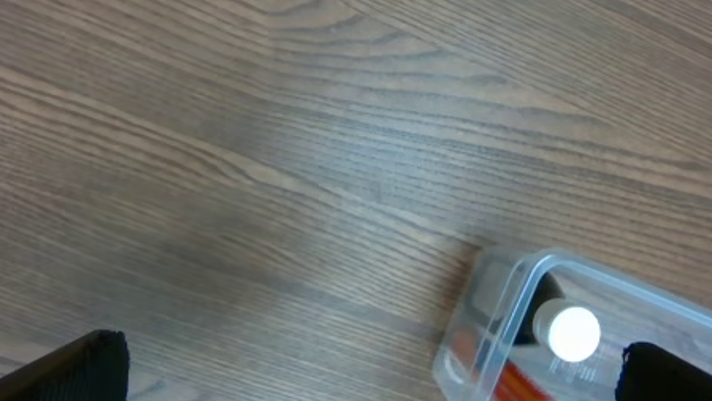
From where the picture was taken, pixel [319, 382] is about 37 cm away.
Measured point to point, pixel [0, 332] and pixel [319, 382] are 21 cm apart.
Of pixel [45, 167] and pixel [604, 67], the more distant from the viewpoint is pixel [604, 67].
